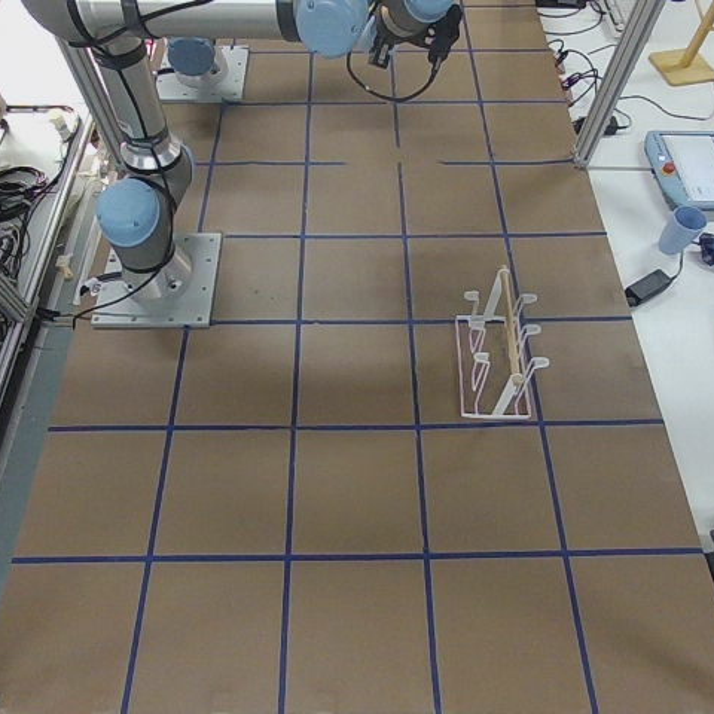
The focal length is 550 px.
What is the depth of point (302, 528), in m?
0.97
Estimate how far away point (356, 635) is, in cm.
88.8
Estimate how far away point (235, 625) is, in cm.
89.5
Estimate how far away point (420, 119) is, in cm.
150.5
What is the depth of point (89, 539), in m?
0.96
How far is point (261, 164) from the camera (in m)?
1.42
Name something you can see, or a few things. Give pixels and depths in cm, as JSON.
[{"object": "blue cup on desk", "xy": [684, 223], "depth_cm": 130.8}, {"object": "aluminium frame post", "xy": [604, 113], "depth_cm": 126.3}, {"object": "wooden stand", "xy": [687, 64], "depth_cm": 170.1}, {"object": "black power adapter", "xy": [658, 281], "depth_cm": 130.2}, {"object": "white wire cup rack", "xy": [494, 374], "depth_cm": 111.7}]
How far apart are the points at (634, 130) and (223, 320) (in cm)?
129.8
